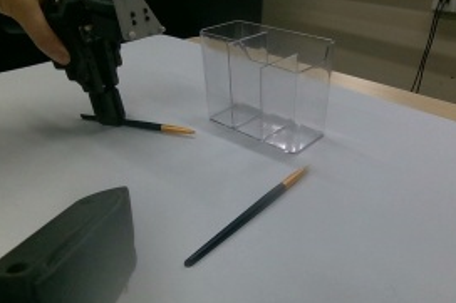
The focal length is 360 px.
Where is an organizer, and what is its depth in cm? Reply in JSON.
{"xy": [247, 97], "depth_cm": 36.2}
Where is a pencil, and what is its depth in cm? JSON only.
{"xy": [274, 195], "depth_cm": 30.3}
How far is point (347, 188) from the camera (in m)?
0.316
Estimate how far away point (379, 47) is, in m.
1.528
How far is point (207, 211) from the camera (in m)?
0.290
